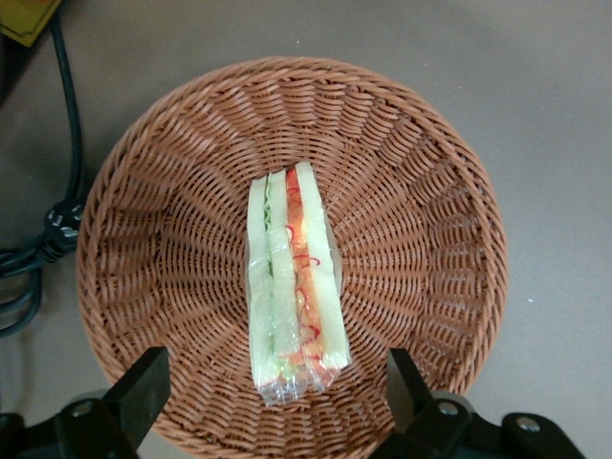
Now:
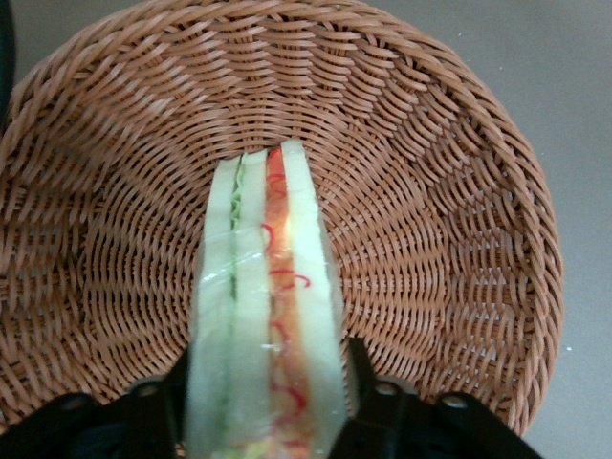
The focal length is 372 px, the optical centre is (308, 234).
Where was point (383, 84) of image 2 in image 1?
[367, 115]
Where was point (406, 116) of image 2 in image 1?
[386, 136]
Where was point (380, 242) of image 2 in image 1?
[374, 229]
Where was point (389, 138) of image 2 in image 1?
[376, 151]
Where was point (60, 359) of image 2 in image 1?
[152, 330]
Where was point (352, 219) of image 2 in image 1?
[352, 214]
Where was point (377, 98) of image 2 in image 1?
[363, 125]
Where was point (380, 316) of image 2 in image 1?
[378, 284]
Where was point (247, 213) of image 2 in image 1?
[275, 218]
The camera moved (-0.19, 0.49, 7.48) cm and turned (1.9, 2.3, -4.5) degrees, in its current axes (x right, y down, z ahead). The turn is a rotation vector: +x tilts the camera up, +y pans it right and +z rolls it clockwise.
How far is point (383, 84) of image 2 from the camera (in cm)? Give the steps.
In image 1: (367, 115)
Lens distortion: small
With the camera's turn undone = (367, 115) rotated by (-1.9, -2.3, 4.5) degrees = (360, 133)
Disparity in y = 133 − 84 = 49 px
Pixels from centre = 133 − 234 = -101 px
Depth = (focal length × move down − pixels from centre × move ahead) / disparity = (372 × 0.49 − (-101) × 7.48) / 49 = (182.28 − (-755.48)) / 49 = 937.76 / 49 = 19.1 cm
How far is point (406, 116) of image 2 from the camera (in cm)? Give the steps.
In image 1: (386, 136)
Lens distortion: small
With the camera's turn undone = (386, 136) rotated by (-1.9, -2.3, 4.5) degrees = (377, 156)
Disparity in y = 156 − 116 = 40 px
Pixels from centre = 156 − 234 = -78 px
Depth = (focal length × move down − pixels from centre × move ahead) / disparity = (372 × 0.49 − (-78) × 7.48) / 40 = (182.28 − (-583.44)) / 40 = 765.72 / 40 = 19.1 cm
